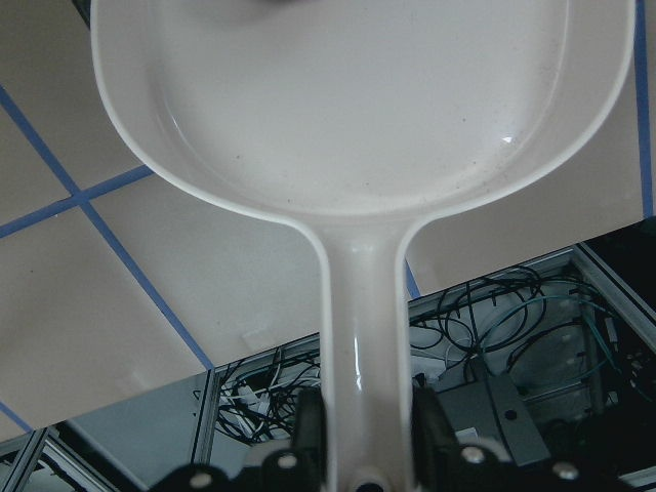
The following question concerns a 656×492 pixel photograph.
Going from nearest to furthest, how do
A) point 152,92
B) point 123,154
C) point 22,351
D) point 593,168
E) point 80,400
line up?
point 152,92, point 123,154, point 593,168, point 22,351, point 80,400

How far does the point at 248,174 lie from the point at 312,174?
2.9 cm

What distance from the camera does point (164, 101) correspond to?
218 millimetres

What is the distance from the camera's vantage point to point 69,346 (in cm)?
53.0

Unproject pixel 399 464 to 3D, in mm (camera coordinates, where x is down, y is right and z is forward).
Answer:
(65, 21, 142)

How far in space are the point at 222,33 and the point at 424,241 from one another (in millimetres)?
304

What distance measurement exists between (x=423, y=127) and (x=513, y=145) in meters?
0.040

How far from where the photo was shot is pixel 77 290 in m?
0.487

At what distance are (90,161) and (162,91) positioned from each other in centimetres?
23.6

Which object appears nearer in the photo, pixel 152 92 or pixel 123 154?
pixel 152 92

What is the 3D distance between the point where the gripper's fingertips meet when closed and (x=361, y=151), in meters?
0.121

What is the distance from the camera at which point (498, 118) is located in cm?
21.7

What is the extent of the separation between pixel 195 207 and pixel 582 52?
340 millimetres

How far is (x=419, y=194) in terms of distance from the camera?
216 millimetres

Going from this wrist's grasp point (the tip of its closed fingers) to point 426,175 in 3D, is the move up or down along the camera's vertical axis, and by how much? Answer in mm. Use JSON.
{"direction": "up", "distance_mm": 90}

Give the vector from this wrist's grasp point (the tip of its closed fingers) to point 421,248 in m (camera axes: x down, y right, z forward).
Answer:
(-0.055, 0.080, 0.318)

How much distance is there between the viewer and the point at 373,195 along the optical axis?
21.8 centimetres

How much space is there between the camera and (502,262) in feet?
1.606

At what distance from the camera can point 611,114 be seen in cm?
41.4

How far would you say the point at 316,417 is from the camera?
0.447 ft

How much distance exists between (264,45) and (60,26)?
223 millimetres

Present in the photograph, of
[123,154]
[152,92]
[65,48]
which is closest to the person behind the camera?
[152,92]

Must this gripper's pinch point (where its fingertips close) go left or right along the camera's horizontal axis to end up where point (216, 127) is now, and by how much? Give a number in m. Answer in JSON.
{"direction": "left", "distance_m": 0.065}

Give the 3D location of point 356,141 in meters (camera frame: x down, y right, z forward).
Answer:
(-0.049, 0.012, 0.225)

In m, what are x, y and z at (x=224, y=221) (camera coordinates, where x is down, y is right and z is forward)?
(-0.023, -0.100, 0.453)

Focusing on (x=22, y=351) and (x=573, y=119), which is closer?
(x=573, y=119)

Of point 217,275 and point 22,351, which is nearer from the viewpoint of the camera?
point 217,275
